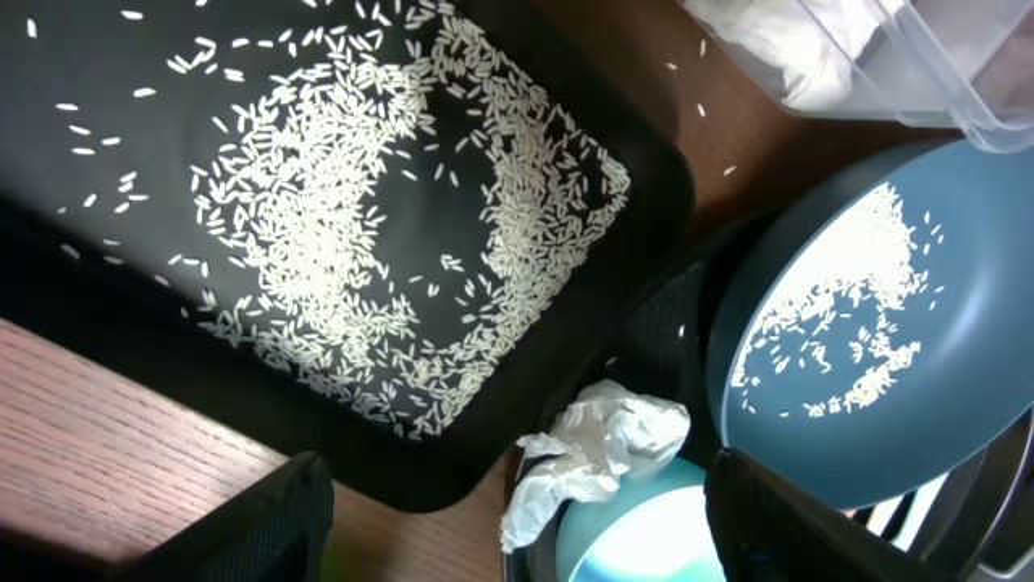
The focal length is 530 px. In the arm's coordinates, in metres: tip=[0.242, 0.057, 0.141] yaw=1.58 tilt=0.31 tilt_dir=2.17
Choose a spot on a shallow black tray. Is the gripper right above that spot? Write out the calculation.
Shallow black tray: pixel (94, 307)
Going straight down, the gripper lands at: (434, 278)
Gap right in the image ≈ -0.128 m
Gap up in the image ≈ -0.002 m
Image right, in the arm's axes = (cos(yaw), sin(yaw)) = (cos(1.58), sin(1.58)) = (-0.009, 1.000)
Image up, in the arm's axes = (-sin(yaw), cos(yaw)) = (-1.000, -0.009)
Move = gap right × image right + gap up × image up = -0.128 × (-0.009, 1.000) + (-0.002) × (-1.000, -0.009) = (0.003, -0.128) m
Goal = tip + move = (0.242, 0.057) + (0.003, -0.128) = (0.245, -0.071) m
Length of the move = √(0.003² + (-0.128)²) = 0.128 m
Lined up (within 0.02 m)? 0.128 ≥ 0.02, so no
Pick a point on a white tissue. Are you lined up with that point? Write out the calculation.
White tissue: pixel (616, 437)
Going straight down, the gripper lands at: (434, 278)
Gap right in the image ≈ 0.075 m
Gap up in the image ≈ -0.071 m
Image right, in the arm's axes = (cos(yaw), sin(yaw)) = (cos(1.58), sin(1.58)) = (-0.009, 1.000)
Image up, in the arm's axes = (-sin(yaw), cos(yaw)) = (-1.000, -0.009)
Move = gap right × image right + gap up × image up = 0.075 × (-0.009, 1.000) + (-0.071) × (-1.000, -0.009) = (0.070, 0.076) m
Goal = tip + move = (0.242, 0.057) + (0.070, 0.076) = (0.312, 0.133) m
Length of the move = √(0.070² + 0.076²) = 0.103 m
Lined up (within 0.02 m)? 0.103 ≥ 0.02, so no
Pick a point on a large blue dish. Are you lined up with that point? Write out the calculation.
Large blue dish: pixel (863, 455)
Going straight down, the gripper lands at: (434, 278)
Gap right in the image ≈ 0.238 m
Gap up in the image ≈ -0.113 m
Image right, in the arm's axes = (cos(yaw), sin(yaw)) = (cos(1.58), sin(1.58)) = (-0.009, 1.000)
Image up, in the arm's axes = (-sin(yaw), cos(yaw)) = (-1.000, -0.009)
Move = gap right × image right + gap up × image up = 0.238 × (-0.009, 1.000) + (-0.113) × (-1.000, -0.009) = (0.111, 0.239) m
Goal = tip + move = (0.242, 0.057) + (0.111, 0.239) = (0.353, 0.296) m
Length of the move = √(0.111² + 0.239²) = 0.264 m
Lined up (within 0.02 m)? 0.264 ≥ 0.02, so no
